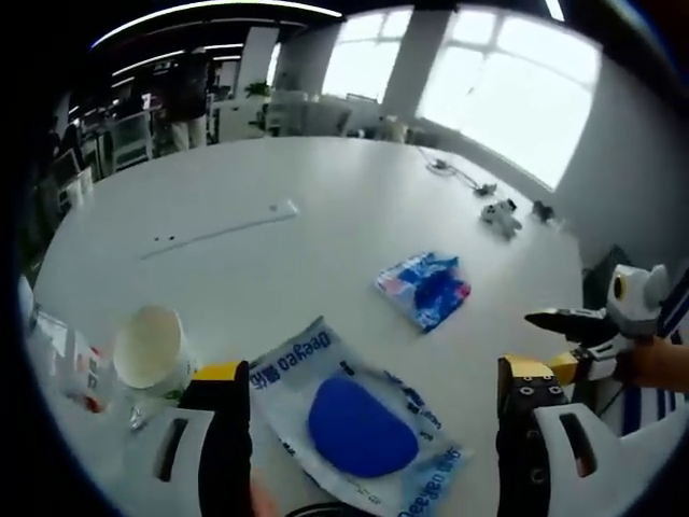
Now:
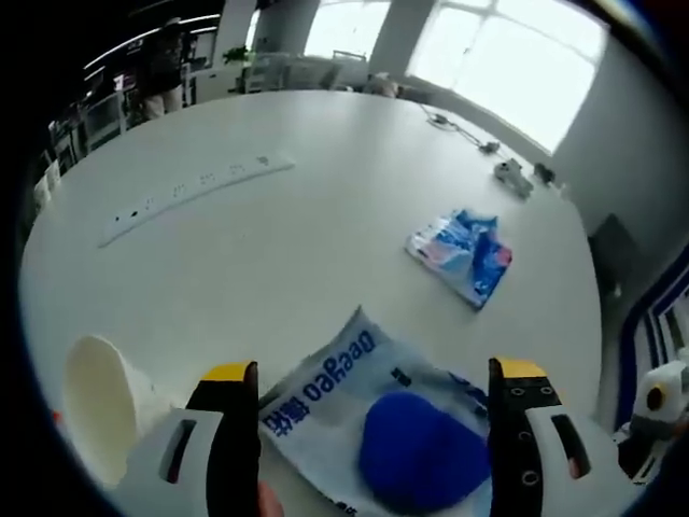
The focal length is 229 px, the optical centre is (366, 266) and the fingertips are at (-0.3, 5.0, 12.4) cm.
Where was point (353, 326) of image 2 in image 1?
[315, 327]
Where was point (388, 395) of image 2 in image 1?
[333, 379]
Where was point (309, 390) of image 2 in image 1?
[282, 362]
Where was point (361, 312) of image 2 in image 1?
[322, 320]
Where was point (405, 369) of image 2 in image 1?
[349, 363]
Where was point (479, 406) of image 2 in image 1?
[410, 401]
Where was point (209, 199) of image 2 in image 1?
[222, 240]
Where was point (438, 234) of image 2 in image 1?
[402, 272]
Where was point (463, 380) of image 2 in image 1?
[397, 379]
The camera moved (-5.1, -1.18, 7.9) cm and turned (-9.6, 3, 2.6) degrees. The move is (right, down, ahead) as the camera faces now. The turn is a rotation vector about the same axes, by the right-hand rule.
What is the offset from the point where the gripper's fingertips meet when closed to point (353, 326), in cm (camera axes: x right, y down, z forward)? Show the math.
Match in image 1: (315, 327)
Lens distortion: small
Without the rotation = (315, 327) rotated by (9.6, -3, -2.6) degrees = (306, 290)
Shift in x = 306 - 353 = -47 px
Pixels from centre = 306 - 366 = -60 px
Depth = (focal length * move right - pixels from centre * move ahead) / shift = (229 * (-5.1) - (-60) * 7.9) / (-47) = (-1167.9 - (-474)) / (-47) = -693.9 / (-47) = 14.8 cm
Right of the camera = (x - centre x) * depth / focal length = (353 - 366) * 14.8 / 229 = -0.8 cm
Down from the camera = (y - centre y) * depth / focal length = (326 - 266) * 14.8 / 229 = 3.9 cm
Offset = (right, down, depth) - fingertips = (-0.8, 3.9, 14.8) - (-0.3, 5.0, 12.4) = (-0.5, -1.1, 2.4) cm
Between the fingers? no
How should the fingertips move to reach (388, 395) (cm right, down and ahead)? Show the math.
Match in image 1: (333, 379)
Lens distortion: too large to triangulate
Depth: about 13.2 cm
Right of the camera: about 1.4 cm
Down from the camera: about 8.5 cm
Offset = (right, down, depth) - fingertips = (1.4, 8.5, 13.2) - (-0.3, 5.0, 12.4) = (1.7, 3.5, 0.8) cm
Between the fingers? no
